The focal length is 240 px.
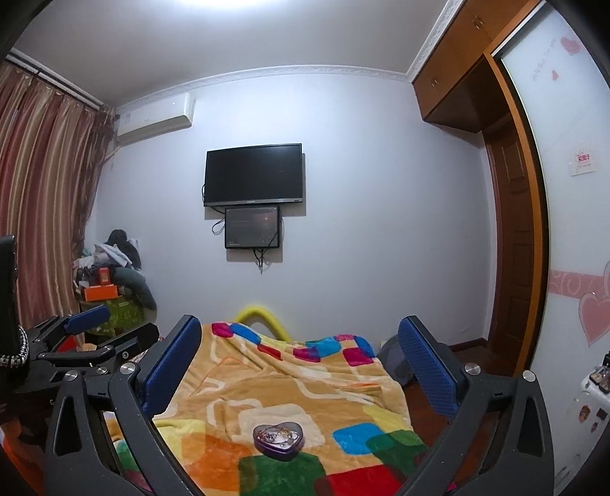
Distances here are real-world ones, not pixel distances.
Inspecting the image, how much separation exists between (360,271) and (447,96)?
149.2cm

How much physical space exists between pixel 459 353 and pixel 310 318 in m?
1.433

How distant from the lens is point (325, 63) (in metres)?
1.569

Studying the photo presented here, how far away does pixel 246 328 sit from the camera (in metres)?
1.029

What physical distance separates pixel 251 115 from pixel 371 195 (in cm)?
114.9

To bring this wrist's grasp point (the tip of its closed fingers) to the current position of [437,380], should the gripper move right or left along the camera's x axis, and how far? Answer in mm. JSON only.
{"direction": "right", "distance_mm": 66}

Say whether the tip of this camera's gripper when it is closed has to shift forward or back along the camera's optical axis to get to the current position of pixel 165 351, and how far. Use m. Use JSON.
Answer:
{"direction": "back", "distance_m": 0.033}

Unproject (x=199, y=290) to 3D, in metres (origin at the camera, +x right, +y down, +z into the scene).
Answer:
(-0.748, 0.292, 1.697)

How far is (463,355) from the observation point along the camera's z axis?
5.107ft

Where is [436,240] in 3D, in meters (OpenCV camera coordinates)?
(1.099, -0.098, 1.628)

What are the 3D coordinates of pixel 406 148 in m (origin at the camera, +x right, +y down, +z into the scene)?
(0.881, -0.835, 1.618)

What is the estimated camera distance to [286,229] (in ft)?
5.464

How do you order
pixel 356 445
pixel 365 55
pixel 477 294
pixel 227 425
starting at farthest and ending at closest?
pixel 477 294 > pixel 365 55 > pixel 227 425 > pixel 356 445

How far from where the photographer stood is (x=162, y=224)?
1.697 meters

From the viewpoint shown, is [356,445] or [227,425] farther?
[227,425]

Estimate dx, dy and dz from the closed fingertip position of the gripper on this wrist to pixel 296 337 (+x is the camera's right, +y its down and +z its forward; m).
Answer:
(-0.005, 0.598, 1.551)

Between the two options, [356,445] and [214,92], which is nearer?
[356,445]

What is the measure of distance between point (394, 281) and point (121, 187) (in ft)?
8.257

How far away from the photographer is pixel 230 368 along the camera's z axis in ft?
2.364

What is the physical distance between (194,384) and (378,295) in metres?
1.384

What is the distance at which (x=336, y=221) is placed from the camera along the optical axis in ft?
5.418

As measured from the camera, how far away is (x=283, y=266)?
65.82 inches

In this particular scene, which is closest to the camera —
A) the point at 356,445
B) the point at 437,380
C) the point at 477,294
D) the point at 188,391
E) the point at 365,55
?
the point at 437,380

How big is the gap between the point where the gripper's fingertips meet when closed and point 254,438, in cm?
40.4

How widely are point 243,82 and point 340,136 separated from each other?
1.017 metres

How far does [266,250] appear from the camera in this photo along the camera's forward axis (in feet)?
5.491

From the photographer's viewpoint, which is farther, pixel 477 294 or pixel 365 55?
pixel 477 294
